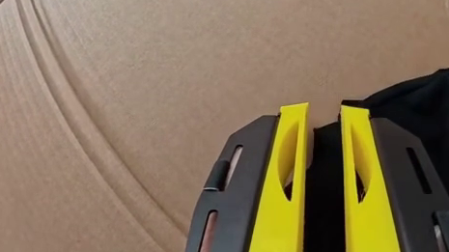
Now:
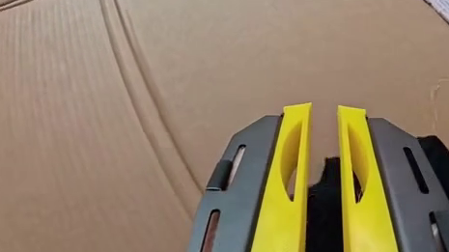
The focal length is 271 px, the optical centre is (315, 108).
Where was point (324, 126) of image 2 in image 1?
[309, 77]
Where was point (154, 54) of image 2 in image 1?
[79, 51]
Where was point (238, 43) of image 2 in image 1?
out of view
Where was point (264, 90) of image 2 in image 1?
[218, 50]
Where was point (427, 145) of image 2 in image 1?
out of view
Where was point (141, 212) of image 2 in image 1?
out of view
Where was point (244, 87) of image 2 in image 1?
[192, 54]
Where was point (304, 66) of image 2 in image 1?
[269, 1]
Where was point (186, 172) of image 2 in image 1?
[143, 191]
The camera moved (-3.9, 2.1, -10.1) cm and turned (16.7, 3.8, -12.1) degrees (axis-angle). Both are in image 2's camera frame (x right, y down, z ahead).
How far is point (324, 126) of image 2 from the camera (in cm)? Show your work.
In image 1: (309, 77)
Lens distortion: small
With the camera's turn undone = (309, 77) rotated by (-16.7, -3.8, 12.1) degrees = (289, 154)
Disparity in x = 289 - 324 = -35 px
Pixels from centre = 289 - 315 = -26 px
Depth = (focal length * move right - pixels from centre * move ahead) / disparity = (271 * (-3.9) - (-26) * (-10.1)) / (-35) = (-1056.9 - 262.6) / (-35) = -1319.5 / (-35) = 37.7 cm
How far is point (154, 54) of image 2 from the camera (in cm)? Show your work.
In image 1: (79, 51)
Lens distortion: too large to triangulate
Depth ≈ 31.8 cm
